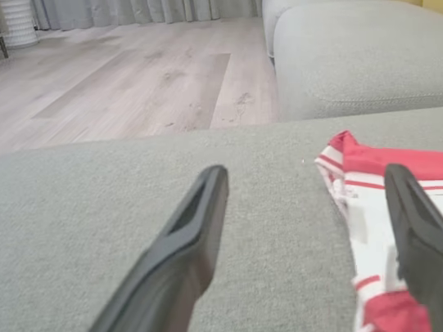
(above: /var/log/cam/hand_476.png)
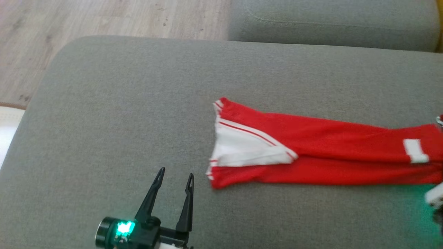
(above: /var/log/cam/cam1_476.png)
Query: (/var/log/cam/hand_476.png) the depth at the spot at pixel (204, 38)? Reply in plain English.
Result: Its depth is about 281cm.
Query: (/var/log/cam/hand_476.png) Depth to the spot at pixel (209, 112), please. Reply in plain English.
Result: Its depth is about 156cm.
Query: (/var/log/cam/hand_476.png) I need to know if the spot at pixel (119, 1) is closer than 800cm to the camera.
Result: yes
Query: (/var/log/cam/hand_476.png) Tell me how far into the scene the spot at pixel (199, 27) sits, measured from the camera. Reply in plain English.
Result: Roughly 324cm.
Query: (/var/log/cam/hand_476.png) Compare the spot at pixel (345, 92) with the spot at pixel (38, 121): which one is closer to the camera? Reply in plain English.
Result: That's the spot at pixel (345, 92).
